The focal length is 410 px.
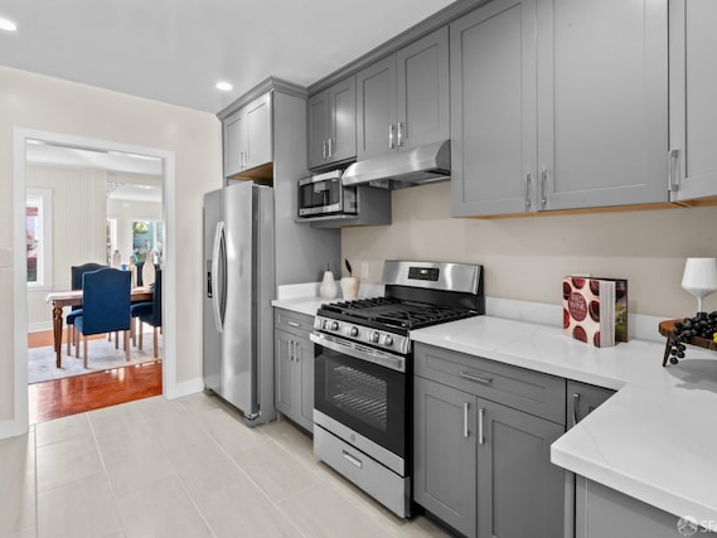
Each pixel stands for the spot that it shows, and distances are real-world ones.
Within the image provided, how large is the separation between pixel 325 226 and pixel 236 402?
151 cm

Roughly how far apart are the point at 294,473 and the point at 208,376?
153cm

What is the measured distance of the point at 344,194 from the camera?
8.86 ft

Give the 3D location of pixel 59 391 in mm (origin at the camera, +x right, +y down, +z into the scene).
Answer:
(-2721, 1112, 3701)

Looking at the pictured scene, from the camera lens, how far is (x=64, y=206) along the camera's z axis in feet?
21.0

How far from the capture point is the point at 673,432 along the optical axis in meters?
0.90

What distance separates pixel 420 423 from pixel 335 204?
1.50m

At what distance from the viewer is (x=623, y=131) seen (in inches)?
59.7

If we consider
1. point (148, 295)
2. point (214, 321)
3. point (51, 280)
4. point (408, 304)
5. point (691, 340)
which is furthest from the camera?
point (51, 280)

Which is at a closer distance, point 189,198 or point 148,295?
point 189,198

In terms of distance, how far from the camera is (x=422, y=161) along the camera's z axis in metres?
2.09

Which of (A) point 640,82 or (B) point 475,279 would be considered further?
(B) point 475,279

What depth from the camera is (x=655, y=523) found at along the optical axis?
736mm

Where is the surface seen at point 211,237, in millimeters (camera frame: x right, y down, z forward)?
(-1241, -265, 3416)

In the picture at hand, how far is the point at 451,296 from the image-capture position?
2443mm

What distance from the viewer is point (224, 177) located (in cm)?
372

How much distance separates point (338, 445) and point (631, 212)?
1.87 m

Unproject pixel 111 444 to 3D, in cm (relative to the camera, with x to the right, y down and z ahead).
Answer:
(-164, 116, 269)

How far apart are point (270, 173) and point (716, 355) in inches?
124

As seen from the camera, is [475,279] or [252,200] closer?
[475,279]

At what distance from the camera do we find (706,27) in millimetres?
1184

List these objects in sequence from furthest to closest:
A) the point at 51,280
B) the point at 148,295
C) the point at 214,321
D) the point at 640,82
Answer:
1. the point at 51,280
2. the point at 148,295
3. the point at 214,321
4. the point at 640,82

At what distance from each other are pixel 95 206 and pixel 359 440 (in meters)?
6.53
